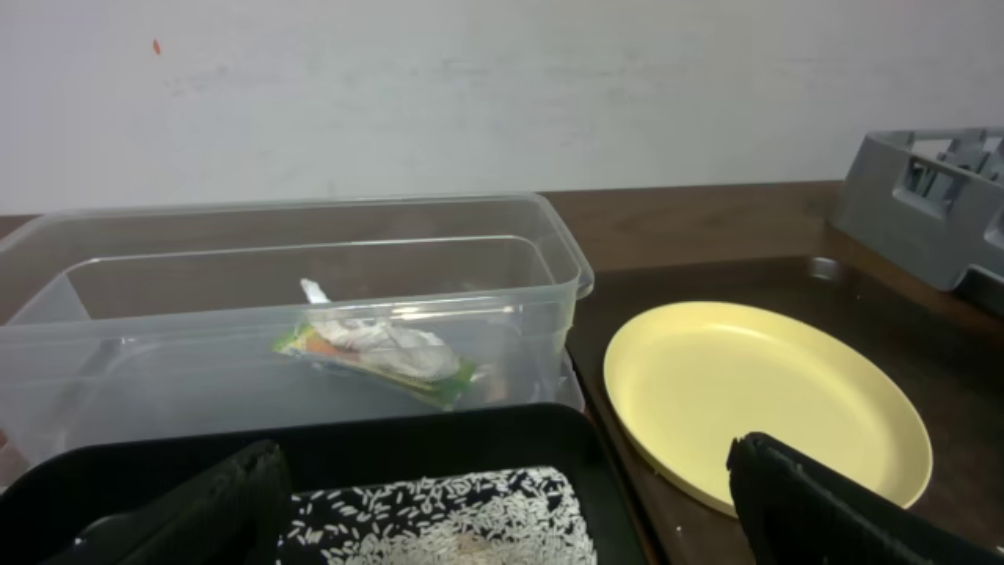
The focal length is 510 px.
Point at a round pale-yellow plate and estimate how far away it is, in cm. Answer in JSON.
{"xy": [723, 371], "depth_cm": 35.2}
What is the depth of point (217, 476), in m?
0.077
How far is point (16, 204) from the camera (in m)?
0.523
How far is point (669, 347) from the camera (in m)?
0.368
